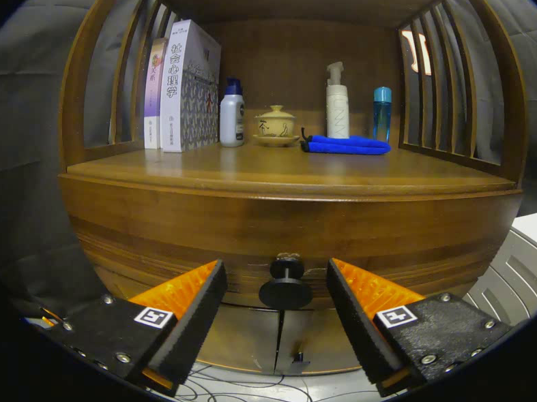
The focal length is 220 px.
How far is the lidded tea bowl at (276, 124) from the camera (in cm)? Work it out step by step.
True size: about 6.5 cm
Edge pixels: (257, 125), (295, 125)
Size in the image = 295 - 257 = 38 px
Depth = focal length * true size / size in the image = 220 * 6.5 / 38 = 37.6 cm
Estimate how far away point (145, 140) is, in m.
0.341
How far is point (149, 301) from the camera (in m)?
0.080
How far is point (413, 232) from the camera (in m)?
0.157
